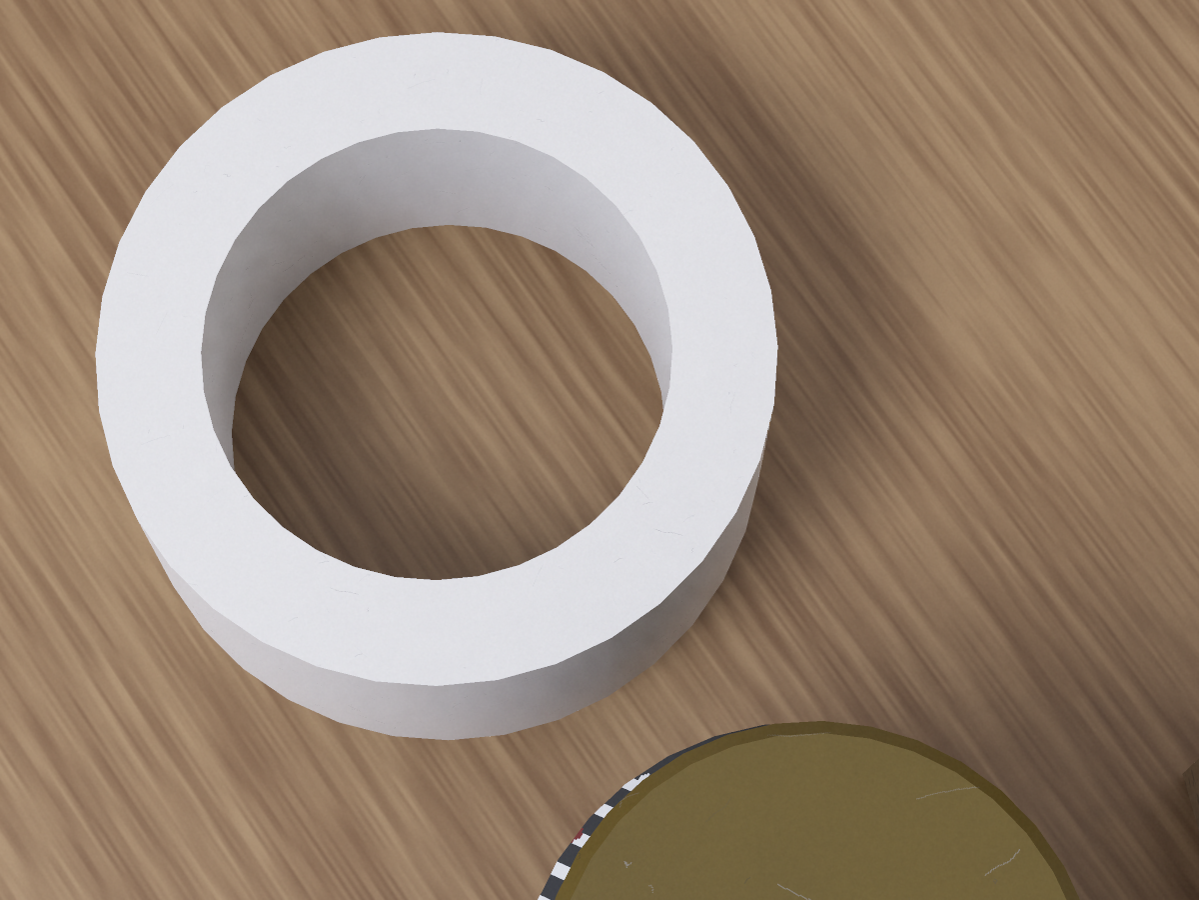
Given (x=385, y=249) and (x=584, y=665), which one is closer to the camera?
(x=584, y=665)

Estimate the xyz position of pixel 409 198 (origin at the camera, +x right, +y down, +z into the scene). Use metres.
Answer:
(-0.033, -0.044, 0.569)

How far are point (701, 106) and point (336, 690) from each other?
13.2 centimetres

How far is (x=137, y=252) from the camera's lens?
53.2 cm

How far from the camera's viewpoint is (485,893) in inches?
21.77

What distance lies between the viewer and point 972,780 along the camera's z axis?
430 mm

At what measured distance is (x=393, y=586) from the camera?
20.38 inches

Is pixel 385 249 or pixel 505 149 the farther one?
pixel 385 249

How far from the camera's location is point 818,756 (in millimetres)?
430

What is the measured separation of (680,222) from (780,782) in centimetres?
13.2

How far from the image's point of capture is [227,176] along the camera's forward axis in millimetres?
535

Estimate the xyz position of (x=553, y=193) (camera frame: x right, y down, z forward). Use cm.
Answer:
(-0.8, -4.3, 55.4)

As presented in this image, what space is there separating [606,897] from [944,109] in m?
0.213

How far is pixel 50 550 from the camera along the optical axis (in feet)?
1.864

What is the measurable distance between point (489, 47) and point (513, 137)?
16 millimetres

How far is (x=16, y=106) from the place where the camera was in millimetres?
590

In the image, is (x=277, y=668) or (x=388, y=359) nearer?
(x=277, y=668)

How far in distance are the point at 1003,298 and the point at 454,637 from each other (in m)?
0.128

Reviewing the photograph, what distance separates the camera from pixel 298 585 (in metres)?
0.518

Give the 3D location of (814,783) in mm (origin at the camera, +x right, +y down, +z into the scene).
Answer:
(28, 44, 429)

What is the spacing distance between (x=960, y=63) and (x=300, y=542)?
0.522 feet
